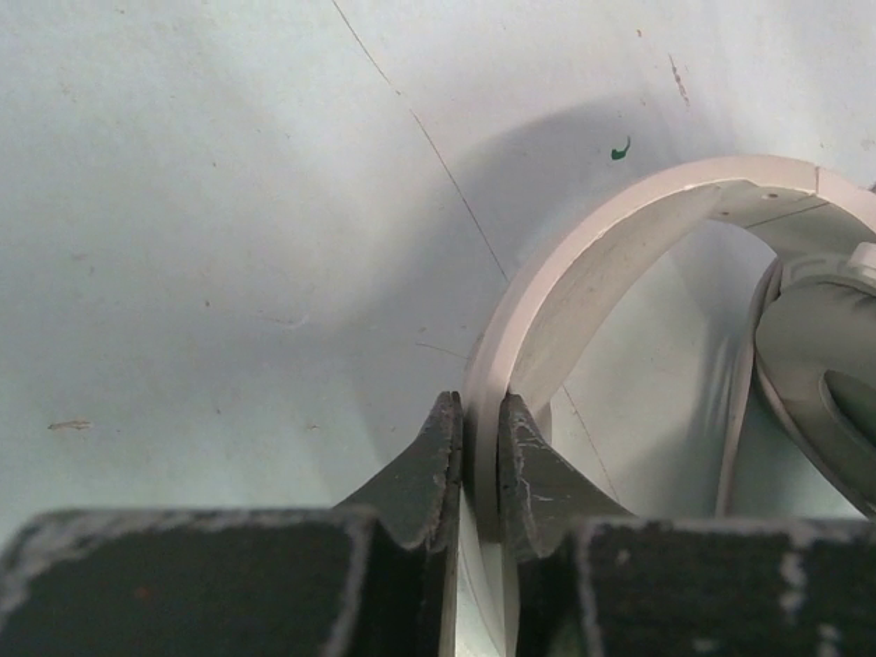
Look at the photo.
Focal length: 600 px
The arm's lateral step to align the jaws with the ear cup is 10.9 cm right.
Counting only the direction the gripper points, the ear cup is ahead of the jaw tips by 2.7 cm.
